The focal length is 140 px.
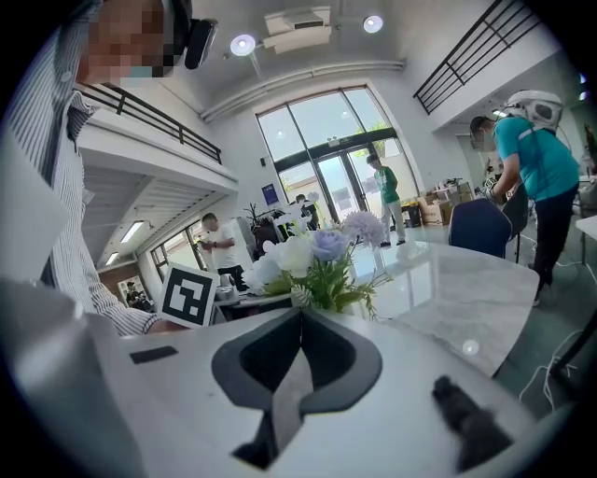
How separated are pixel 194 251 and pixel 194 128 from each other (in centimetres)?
353.5

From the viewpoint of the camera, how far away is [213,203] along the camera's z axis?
10.983 ft

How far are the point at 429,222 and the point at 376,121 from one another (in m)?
3.165

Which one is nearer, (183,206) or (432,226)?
(432,226)

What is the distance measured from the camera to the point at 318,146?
3.202 meters

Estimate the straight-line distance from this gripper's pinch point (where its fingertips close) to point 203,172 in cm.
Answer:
294.4

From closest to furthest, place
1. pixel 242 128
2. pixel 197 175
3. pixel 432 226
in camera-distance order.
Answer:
1. pixel 197 175
2. pixel 432 226
3. pixel 242 128

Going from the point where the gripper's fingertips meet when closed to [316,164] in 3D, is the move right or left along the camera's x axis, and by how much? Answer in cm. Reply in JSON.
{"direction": "right", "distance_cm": 36.4}

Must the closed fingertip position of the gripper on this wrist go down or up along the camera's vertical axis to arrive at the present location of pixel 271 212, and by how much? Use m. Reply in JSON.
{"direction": "up", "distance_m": 0.653}

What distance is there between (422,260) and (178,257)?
5.833 metres

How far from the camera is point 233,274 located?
5.831 ft

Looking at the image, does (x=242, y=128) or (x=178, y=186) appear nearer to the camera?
(x=178, y=186)

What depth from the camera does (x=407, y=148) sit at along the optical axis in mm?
2929

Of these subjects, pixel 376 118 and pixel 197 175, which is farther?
pixel 376 118

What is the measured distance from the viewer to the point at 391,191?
90.71 inches

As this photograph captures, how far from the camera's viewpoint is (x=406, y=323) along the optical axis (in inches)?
10.03

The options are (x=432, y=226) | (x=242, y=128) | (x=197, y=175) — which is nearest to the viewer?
(x=197, y=175)

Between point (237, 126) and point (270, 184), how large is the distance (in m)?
2.032

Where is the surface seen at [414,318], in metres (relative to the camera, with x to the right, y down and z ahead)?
(0.266, 0.191, 0.254)

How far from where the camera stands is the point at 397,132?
9.594 ft

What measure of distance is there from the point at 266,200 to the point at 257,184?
460mm

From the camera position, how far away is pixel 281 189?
10.531 ft

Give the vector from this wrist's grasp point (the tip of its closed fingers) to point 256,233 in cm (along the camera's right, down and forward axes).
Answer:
(-85.8, -14.0, 249.5)

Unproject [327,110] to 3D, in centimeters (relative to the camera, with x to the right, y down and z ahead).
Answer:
(71.5, -361.1, 313.8)

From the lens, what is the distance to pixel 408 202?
10.873ft

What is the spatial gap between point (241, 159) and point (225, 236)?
2.508 meters

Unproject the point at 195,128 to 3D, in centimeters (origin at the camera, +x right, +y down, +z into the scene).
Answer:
(-263.0, -270.4, 242.3)
